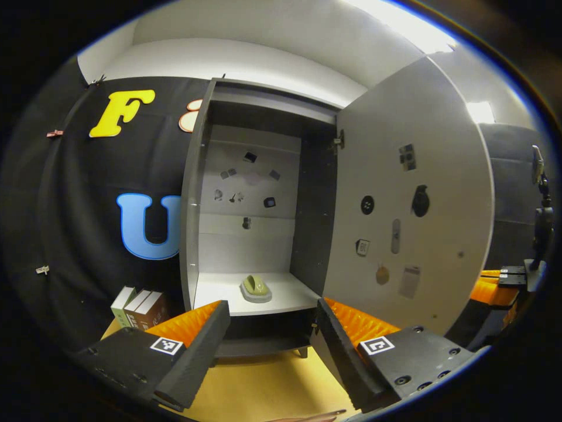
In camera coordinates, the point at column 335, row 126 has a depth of 50.2 cm.
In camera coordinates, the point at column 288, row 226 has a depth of 73.8 cm.
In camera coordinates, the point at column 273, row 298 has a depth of 50.0 cm.
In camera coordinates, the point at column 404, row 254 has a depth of 26.1 cm.
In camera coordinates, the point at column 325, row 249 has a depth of 52.1 cm.
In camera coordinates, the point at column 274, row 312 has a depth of 42.7 cm.
